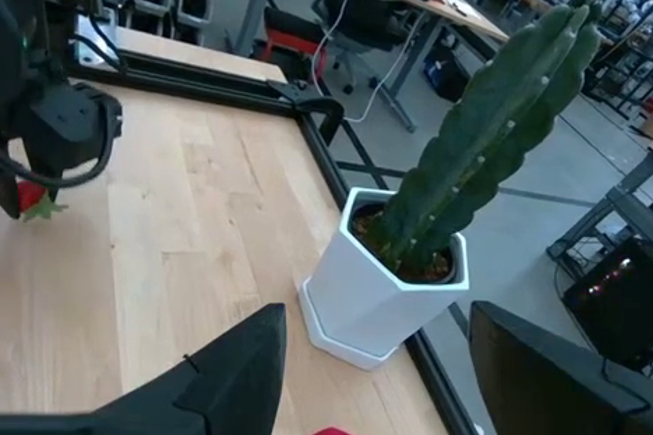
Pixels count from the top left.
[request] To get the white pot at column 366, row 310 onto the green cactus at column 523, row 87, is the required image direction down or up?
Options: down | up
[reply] up
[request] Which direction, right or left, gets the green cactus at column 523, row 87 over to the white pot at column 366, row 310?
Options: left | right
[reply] left
